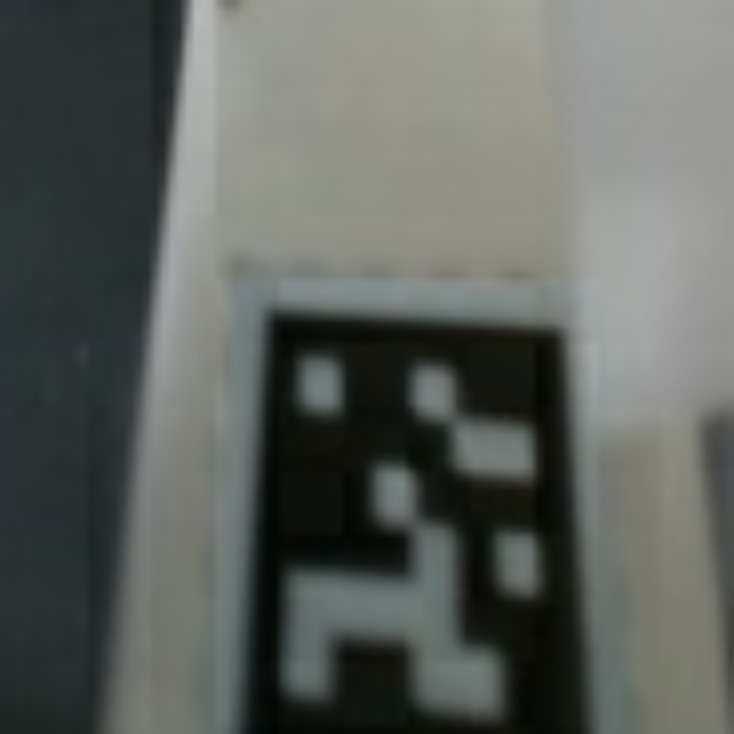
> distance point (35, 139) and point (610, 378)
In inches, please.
Approximately 4.9 inches.
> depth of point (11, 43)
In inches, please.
Around 6.6 inches.
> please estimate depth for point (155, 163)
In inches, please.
Looks like 6.9 inches.
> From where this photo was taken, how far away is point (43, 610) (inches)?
Close to 8.4 inches.
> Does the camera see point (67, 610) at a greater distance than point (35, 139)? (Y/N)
Y
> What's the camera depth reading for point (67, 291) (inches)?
The camera is 7.3 inches from point (67, 291).
